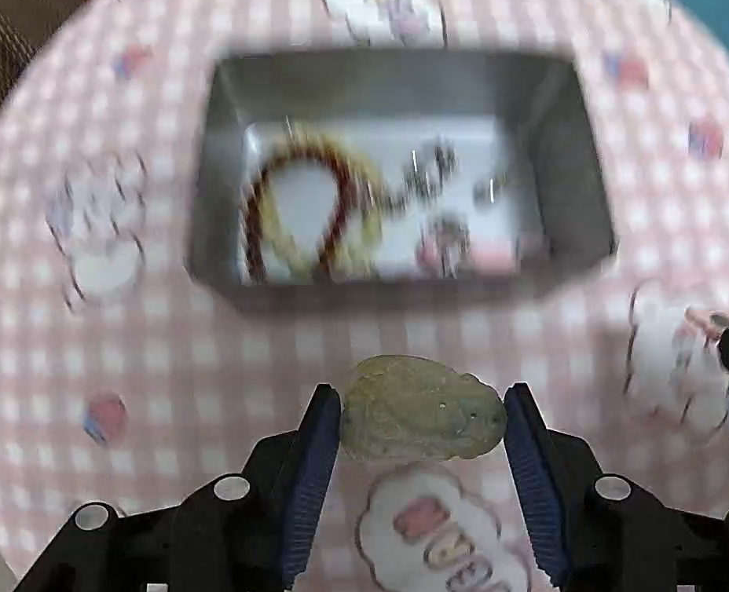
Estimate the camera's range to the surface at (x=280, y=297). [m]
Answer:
0.169 m
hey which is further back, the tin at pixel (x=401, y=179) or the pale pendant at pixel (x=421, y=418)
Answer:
the tin
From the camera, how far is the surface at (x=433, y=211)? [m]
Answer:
0.219 m
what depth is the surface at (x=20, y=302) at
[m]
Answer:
0.213 m
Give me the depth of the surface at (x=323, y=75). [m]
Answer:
0.185 m
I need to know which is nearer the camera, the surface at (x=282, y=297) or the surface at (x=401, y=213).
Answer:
the surface at (x=282, y=297)
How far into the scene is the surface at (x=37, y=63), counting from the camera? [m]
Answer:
0.245 m
